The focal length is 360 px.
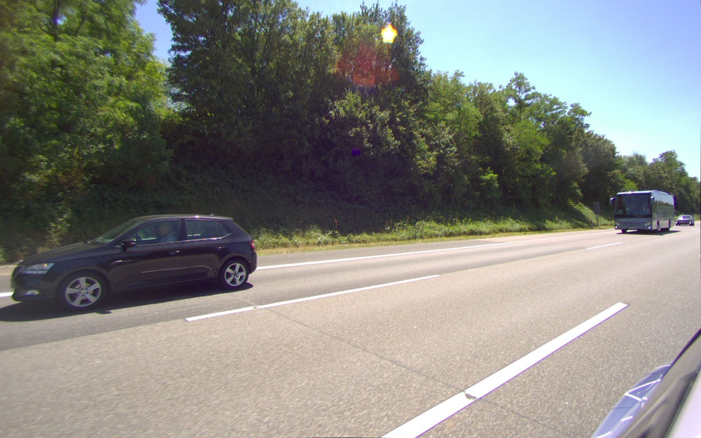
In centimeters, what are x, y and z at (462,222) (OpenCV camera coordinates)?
(908, 61, 2822)

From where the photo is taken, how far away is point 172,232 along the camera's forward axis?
653 centimetres

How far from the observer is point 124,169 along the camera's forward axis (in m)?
15.6

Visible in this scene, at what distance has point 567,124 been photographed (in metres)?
49.6

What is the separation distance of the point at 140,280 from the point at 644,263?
1338 centimetres

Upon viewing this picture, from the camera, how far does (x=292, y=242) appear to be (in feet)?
56.2

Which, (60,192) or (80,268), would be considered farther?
(60,192)

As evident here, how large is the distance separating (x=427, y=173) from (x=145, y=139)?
21531mm

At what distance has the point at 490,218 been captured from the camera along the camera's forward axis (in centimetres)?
3122

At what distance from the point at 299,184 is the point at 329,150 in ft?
9.53

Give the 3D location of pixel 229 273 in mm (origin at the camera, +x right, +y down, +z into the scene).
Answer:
(-2276, 1099, 7082)

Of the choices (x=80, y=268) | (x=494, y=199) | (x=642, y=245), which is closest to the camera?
(x=80, y=268)

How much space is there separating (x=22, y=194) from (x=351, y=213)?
15.6m

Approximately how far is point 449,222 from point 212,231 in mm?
21938

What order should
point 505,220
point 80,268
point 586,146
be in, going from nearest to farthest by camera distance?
point 80,268, point 505,220, point 586,146

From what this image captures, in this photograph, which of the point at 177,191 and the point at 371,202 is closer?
the point at 177,191

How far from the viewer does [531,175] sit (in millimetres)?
39799

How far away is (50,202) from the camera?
1373 centimetres

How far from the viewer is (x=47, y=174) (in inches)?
568

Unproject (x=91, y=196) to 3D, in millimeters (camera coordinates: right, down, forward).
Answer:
(-10045, -688, 14343)

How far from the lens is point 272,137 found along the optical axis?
21291mm

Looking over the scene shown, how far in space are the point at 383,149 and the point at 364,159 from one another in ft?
5.41

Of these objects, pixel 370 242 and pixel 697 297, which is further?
pixel 370 242
